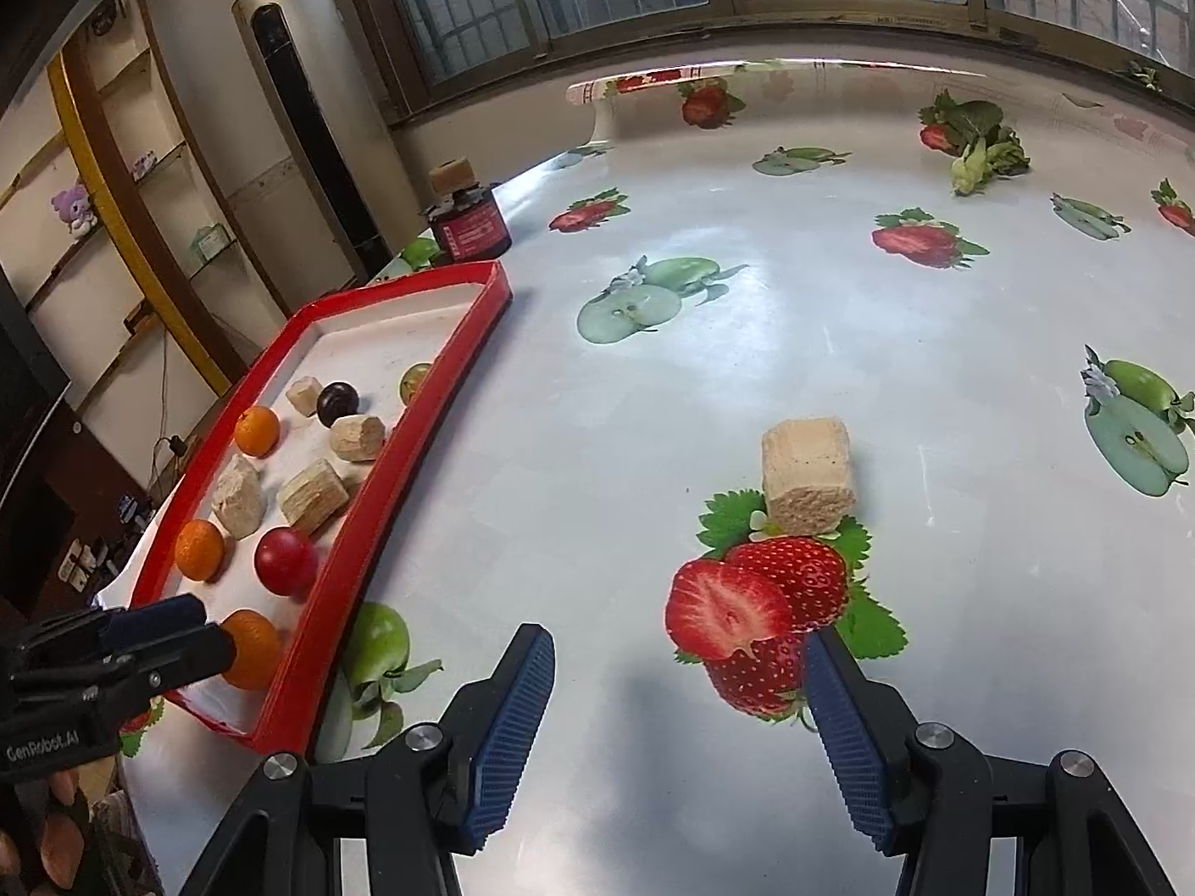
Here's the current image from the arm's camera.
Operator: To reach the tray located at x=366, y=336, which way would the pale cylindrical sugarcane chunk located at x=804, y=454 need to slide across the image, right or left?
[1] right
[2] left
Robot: 2
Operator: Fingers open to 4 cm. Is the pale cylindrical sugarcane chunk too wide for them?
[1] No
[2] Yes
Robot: 1
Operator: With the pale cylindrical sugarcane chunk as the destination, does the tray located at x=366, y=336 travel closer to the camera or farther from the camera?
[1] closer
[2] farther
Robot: 1
